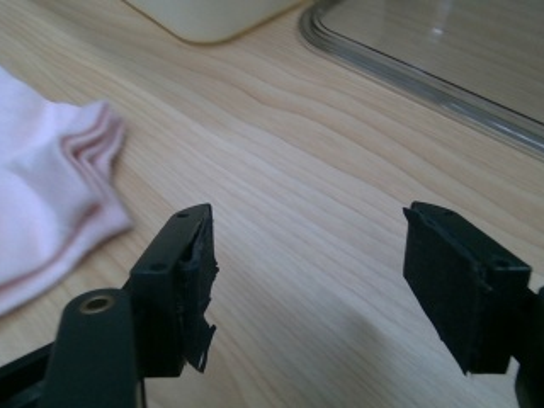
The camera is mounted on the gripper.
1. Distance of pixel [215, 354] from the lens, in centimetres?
11.8 centimetres
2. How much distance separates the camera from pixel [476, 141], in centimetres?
16.8 centimetres
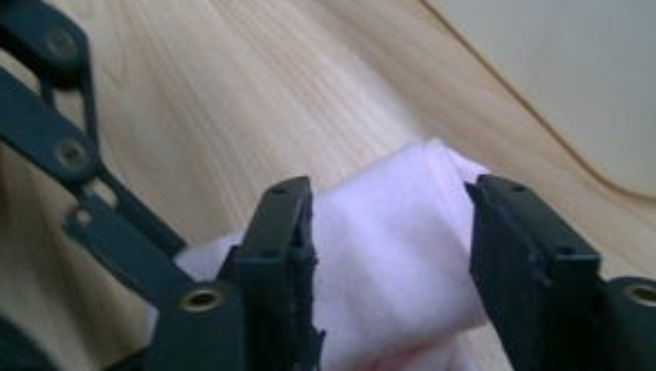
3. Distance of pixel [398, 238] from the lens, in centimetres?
11.5 centimetres
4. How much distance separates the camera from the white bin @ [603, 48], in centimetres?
12.3 centimetres
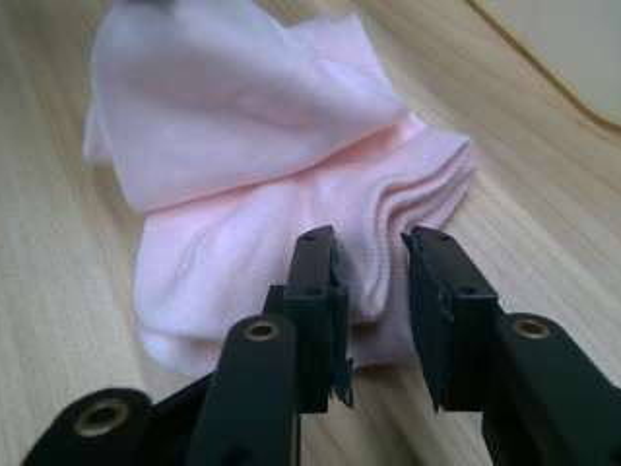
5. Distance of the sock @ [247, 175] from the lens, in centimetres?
10.3 centimetres
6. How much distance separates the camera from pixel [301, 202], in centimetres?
10.3 centimetres
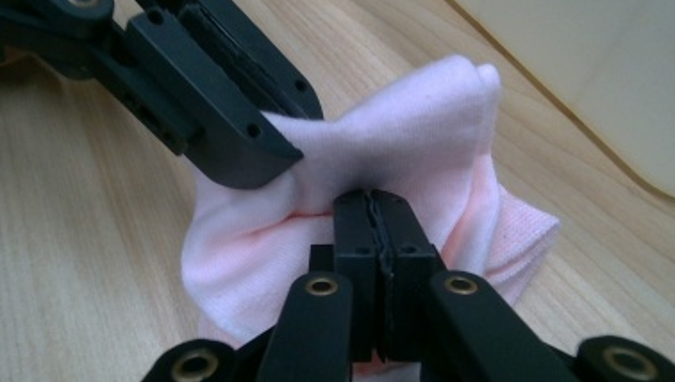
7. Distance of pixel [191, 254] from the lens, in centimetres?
9.0 centimetres
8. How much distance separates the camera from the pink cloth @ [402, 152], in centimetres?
8.1 centimetres
